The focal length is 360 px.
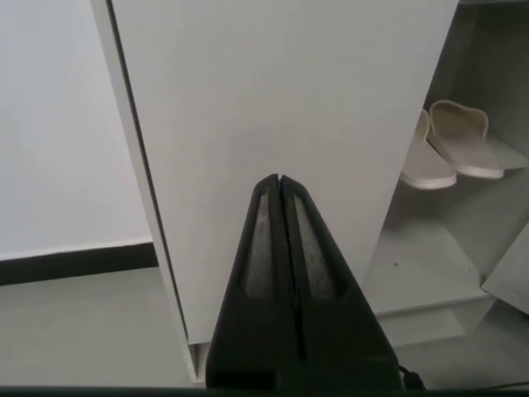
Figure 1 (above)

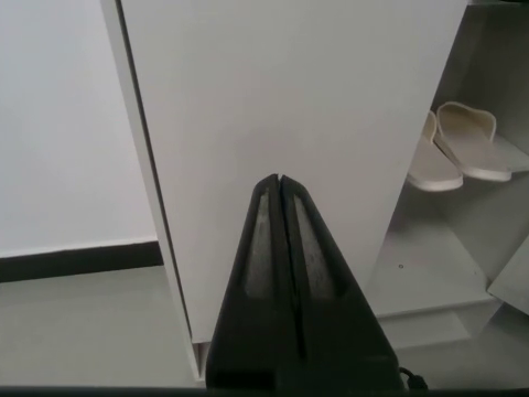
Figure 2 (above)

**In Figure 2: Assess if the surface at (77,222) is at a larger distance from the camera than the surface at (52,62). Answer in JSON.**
{"estimate": true}

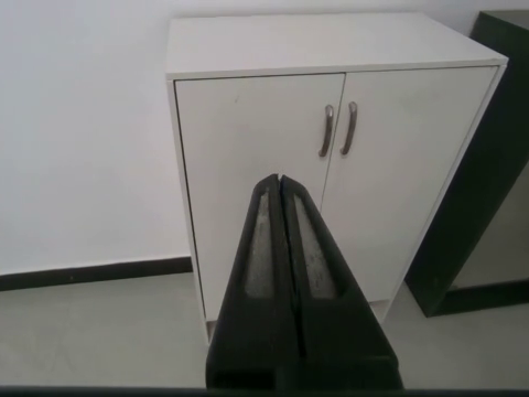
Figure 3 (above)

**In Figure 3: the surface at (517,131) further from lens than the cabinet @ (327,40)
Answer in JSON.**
{"estimate": true}

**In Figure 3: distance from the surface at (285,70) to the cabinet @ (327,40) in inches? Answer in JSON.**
{"estimate_in": 5.1}

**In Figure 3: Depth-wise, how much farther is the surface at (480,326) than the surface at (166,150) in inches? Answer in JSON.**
{"estimate_in": 8.7}

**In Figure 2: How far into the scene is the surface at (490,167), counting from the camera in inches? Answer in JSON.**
{"estimate_in": 16.1}

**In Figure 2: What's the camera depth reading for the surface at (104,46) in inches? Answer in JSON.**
{"estimate_in": 17.2}

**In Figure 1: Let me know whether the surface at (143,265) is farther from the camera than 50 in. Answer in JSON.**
{"estimate": false}

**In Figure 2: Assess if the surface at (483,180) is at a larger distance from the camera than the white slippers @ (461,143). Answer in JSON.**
{"estimate": true}

